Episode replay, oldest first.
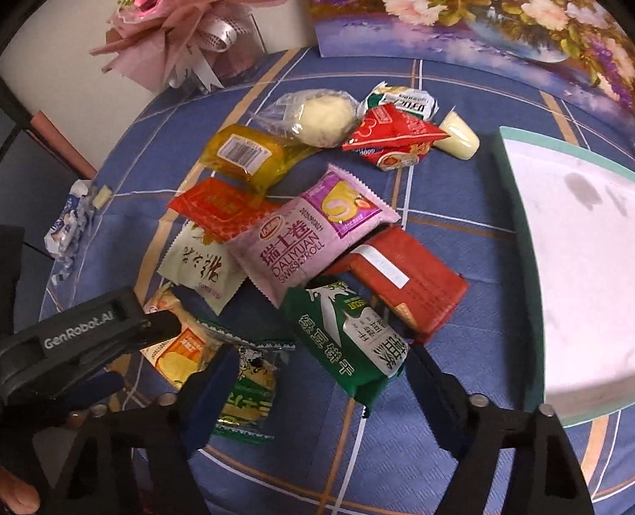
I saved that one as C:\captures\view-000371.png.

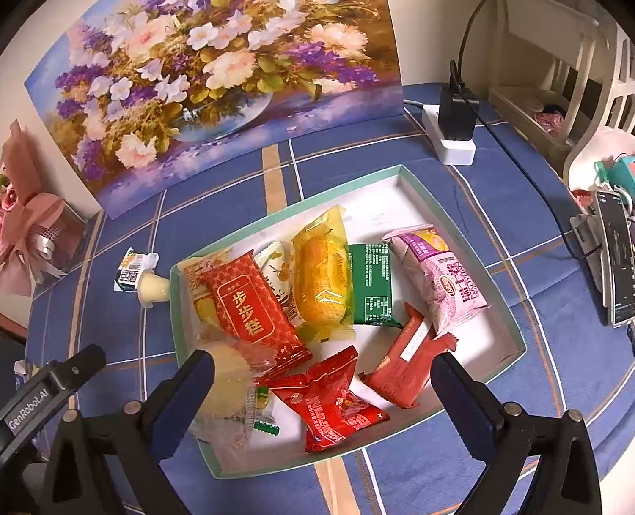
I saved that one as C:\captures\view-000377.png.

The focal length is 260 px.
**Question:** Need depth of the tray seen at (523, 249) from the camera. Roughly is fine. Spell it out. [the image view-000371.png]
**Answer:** fourteen centimetres

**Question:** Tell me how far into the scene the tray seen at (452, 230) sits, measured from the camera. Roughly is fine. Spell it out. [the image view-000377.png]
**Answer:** twenty-two centimetres

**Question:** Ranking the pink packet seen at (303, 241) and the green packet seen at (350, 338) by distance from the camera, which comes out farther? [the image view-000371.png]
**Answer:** the pink packet

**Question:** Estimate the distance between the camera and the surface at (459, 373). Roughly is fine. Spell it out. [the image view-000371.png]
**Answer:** thirteen centimetres

